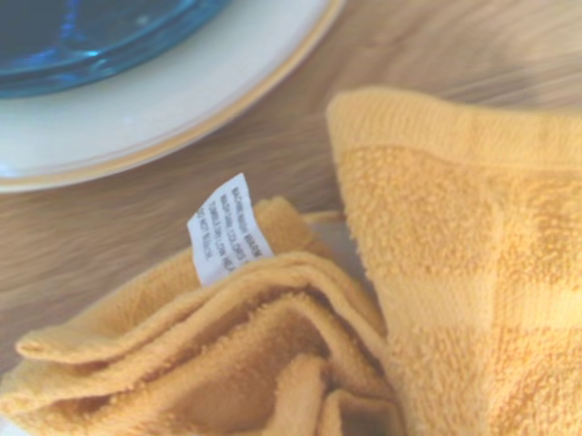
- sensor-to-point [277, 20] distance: 21.4 cm
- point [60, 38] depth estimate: 20.4 cm
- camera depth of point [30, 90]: 20.0 cm
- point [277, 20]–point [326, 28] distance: 2.0 cm
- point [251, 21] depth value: 21.3 cm
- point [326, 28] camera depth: 21.9 cm
